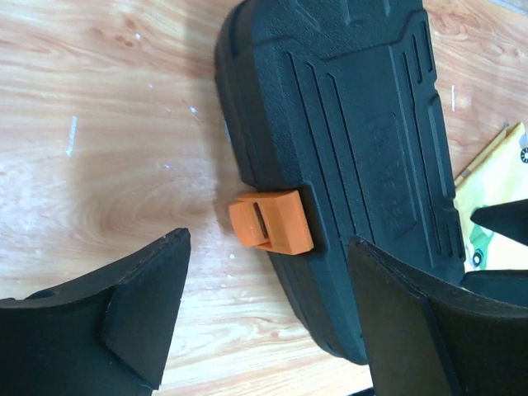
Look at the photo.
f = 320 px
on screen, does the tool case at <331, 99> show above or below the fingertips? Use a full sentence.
The tool case at <331, 99> appears above the fingertips in the camera image.
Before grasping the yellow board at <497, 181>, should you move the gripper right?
Yes.
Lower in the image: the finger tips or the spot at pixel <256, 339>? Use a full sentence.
The spot at pixel <256, 339> is lower in the image.
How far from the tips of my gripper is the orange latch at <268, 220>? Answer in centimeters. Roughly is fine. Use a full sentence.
The distance from the fingertips to the orange latch at <268, 220> is 4 centimeters.
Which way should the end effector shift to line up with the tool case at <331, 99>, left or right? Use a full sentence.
The lateral correction needed for the tool case at <331, 99> is to the right.
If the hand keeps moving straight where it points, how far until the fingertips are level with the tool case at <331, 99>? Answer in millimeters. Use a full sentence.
The remaining forward travel before the fingers are even with the tool case at <331, 99> is 74 millimeters.
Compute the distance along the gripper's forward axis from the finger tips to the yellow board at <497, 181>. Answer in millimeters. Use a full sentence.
The fingertips would draw even with the yellow board at <497, 181> after a forward move of 175 millimeters.
